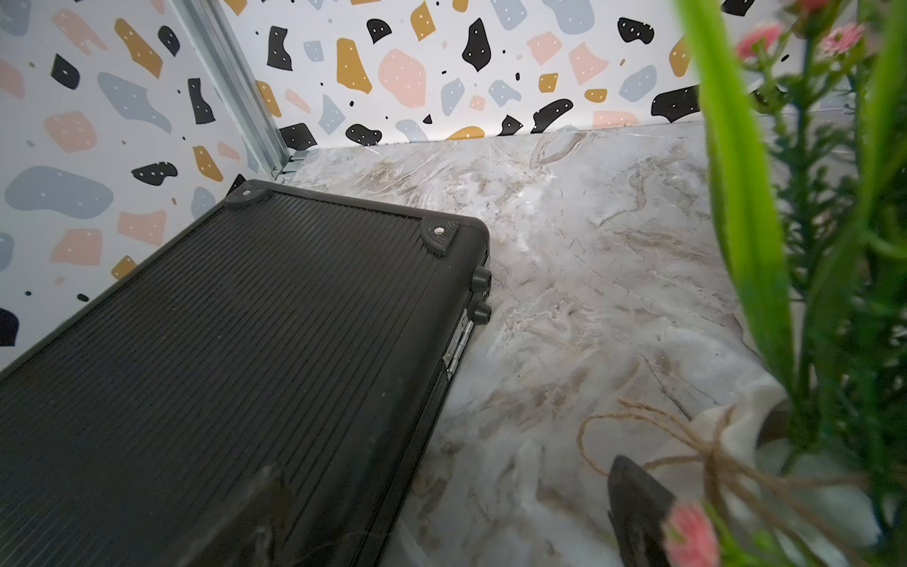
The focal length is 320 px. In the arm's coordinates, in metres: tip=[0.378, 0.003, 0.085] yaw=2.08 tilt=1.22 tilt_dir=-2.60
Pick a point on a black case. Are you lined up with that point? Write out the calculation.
Black case: at (260, 359)
Where the gripper would land if lowered vertically: (463, 523)
Offset right in the picture ≈ -0.090 m
Offset up in the picture ≈ 0.052 m
Picture right, in the arm's axes = (cos(yaw), sin(yaw)) = (cos(2.08), sin(2.08)) = (-0.487, 0.873)
Picture up, in the arm's axes = (-sin(yaw), cos(yaw)) = (-0.873, -0.487)
Move = offset right × picture right + offset up × picture up = -0.090 × (-0.487, 0.873) + 0.052 × (-0.873, -0.487) = (-0.002, -0.104) m
Goal = tip + move = (0.378, 0.003) + (-0.002, -0.104) = (0.376, -0.101) m
Length of the move = √((-0.002)² + (-0.104)²) = 0.104 m
Lined up (within 0.02 m)? 0.104 ≥ 0.02, so no
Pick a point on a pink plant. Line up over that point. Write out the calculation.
Pink plant: at (691, 540)
Where the gripper would land if lowered vertically: (463, 523)
Offset right in the picture ≈ 0.052 m
Offset up in the picture ≈ -0.018 m
Picture right, in the arm's axes = (cos(yaw), sin(yaw)) = (cos(2.08), sin(2.08)) = (-0.487, 0.873)
Picture up, in the arm's axes = (-sin(yaw), cos(yaw)) = (-0.873, -0.487)
Move = offset right × picture right + offset up × picture up = 0.052 × (-0.487, 0.873) + (-0.018) × (-0.873, -0.487) = (-0.010, 0.054) m
Goal = tip + move = (0.378, 0.003) + (-0.010, 0.054) = (0.368, 0.057) m
Length of the move = √((-0.010)² + 0.054²) = 0.055 m
Lined up before the move (within 0.02 m)? 0.055 ≥ 0.02, so no
